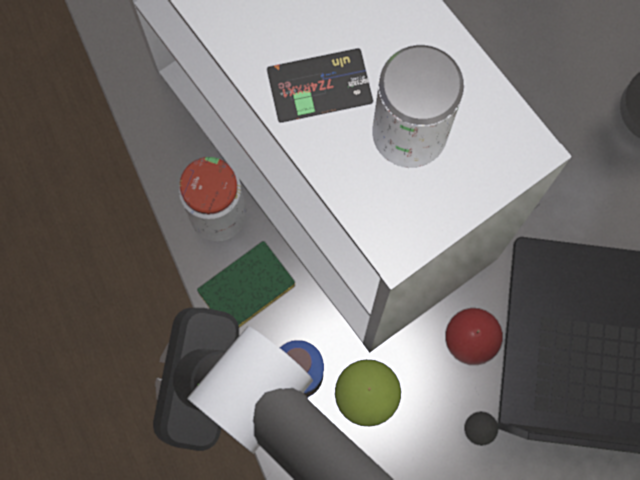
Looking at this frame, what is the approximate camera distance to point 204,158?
1.29 m

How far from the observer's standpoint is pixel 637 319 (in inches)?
54.31

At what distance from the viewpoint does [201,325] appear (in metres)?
0.93

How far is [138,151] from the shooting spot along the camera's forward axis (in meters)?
1.44

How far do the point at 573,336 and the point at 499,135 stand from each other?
44.8 cm

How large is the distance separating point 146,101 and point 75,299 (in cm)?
99.2

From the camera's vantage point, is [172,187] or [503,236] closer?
[503,236]

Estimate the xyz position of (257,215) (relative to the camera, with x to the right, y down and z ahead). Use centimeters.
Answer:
(-7.7, -3.0, 142.0)

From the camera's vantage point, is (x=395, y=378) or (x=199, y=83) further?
(x=395, y=378)

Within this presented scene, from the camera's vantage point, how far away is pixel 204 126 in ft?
4.69

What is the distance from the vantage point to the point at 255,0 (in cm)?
103.3

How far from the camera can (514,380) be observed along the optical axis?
53.65 inches

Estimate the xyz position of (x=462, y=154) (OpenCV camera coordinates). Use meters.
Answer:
(0.123, -0.074, 1.000)

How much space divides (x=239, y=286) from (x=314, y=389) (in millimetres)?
158

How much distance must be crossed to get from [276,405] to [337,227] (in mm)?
445

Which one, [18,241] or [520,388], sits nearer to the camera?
[520,388]

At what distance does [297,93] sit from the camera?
3.319ft
